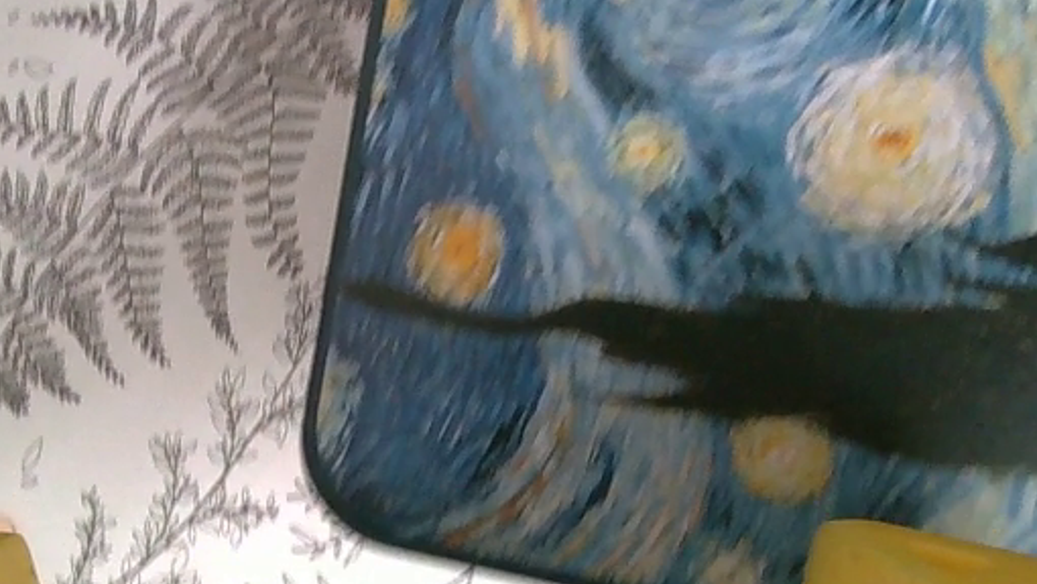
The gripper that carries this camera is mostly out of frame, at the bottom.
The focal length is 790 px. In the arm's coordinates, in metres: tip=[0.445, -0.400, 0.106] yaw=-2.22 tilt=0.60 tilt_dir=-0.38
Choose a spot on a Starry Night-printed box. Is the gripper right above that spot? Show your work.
Starry Night-printed box: pixel (694, 273)
Where the gripper would land: (439, 549)
Offset right in the picture ≈ 0.033 m
Offset up in the picture ≈ 0.034 m
Picture right, in the arm's axes = (cos(yaw), sin(yaw)) = (cos(-2.22), sin(-2.22)) = (-0.605, -0.797)
Picture up, in the arm's axes = (-sin(yaw), cos(yaw)) = (0.797, -0.605)
Move = offset right × picture right + offset up × picture up = 0.033 × (-0.605, -0.797) + 0.034 × (0.797, -0.605) = (0.007, -0.047) m
Target = tip + move = (0.445, -0.400) + (0.007, -0.047) = (0.452, -0.447) m
Distance to move = √(0.007² + (-0.047)²) = 0.048 m
Lined up (within 0.02 m)? 0.048 ≥ 0.02, so no
